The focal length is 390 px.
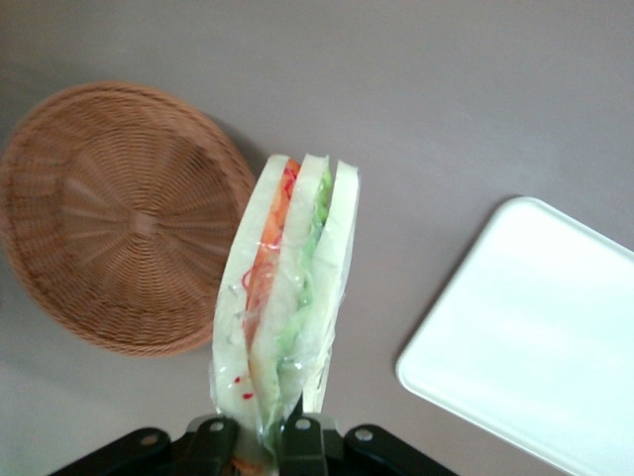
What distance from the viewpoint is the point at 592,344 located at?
0.444 m

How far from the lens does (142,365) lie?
501 millimetres

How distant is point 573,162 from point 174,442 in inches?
17.50

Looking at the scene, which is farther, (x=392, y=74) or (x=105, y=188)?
(x=105, y=188)

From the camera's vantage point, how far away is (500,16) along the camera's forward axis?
1.226ft

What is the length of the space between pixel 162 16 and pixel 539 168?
1.399 feet

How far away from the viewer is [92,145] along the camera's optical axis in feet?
1.399

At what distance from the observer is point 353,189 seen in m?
0.173

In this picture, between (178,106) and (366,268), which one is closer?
(178,106)

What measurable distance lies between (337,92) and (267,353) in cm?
33.8

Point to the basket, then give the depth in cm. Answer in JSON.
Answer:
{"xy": [123, 217], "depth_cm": 44.3}

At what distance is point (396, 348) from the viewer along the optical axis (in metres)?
0.467

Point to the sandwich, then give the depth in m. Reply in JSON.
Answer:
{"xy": [287, 297], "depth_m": 0.140}

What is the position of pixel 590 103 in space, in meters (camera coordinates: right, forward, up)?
(0.273, 0.385, 0.140)

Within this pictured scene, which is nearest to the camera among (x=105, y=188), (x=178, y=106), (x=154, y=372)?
(x=178, y=106)

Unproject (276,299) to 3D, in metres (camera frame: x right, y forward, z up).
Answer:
(-0.015, 0.139, -0.021)

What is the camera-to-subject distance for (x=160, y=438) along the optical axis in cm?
10.6

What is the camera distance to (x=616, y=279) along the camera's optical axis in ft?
1.392

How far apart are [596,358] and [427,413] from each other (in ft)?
0.682
